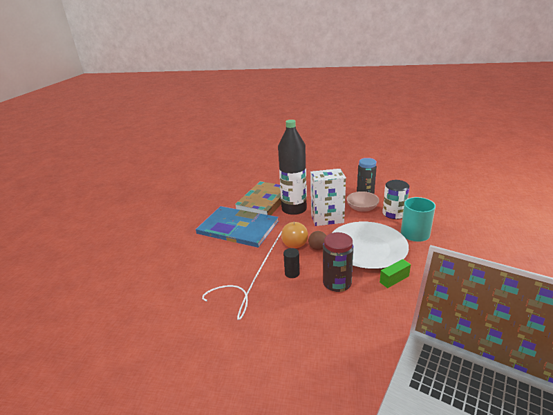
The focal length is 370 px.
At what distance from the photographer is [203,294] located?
0.965 m

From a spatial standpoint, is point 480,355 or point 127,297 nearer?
point 480,355

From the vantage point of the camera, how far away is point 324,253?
35.61 inches

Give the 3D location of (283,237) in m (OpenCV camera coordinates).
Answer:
(0.019, 0.087, 1.086)

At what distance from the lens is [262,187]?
1.386m

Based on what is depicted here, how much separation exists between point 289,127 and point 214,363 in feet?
2.280

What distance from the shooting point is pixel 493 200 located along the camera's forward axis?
127.1cm

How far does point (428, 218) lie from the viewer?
106.3cm

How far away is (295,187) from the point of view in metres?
1.216

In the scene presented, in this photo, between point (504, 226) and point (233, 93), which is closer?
point (504, 226)

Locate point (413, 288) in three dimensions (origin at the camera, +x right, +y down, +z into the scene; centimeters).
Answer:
(34.2, 20.3, 93.8)

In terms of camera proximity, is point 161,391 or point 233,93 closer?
point 161,391

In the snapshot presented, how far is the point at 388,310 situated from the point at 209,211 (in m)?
0.705

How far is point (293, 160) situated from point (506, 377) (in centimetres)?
75.9

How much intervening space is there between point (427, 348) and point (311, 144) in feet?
3.969

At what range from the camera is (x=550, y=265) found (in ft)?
3.221

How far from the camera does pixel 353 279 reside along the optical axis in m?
0.979
